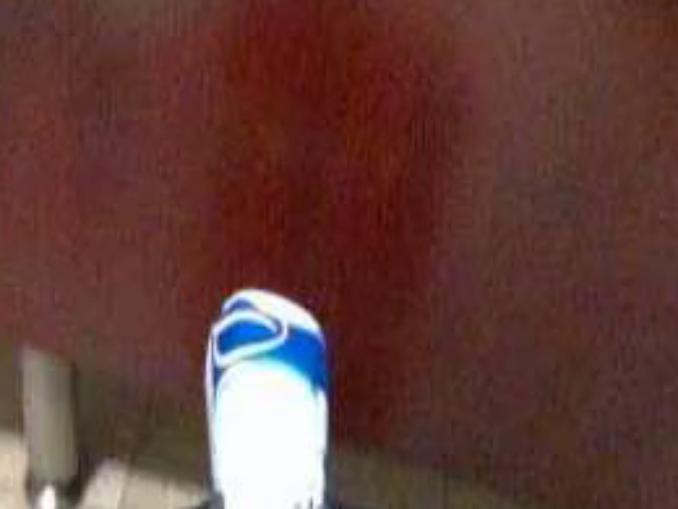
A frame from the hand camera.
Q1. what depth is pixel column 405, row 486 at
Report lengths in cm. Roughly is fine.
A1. ~86 cm

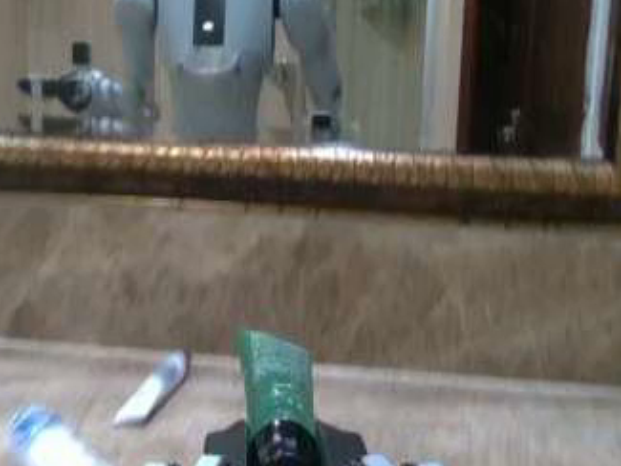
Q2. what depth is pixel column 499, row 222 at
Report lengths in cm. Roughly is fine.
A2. ~66 cm

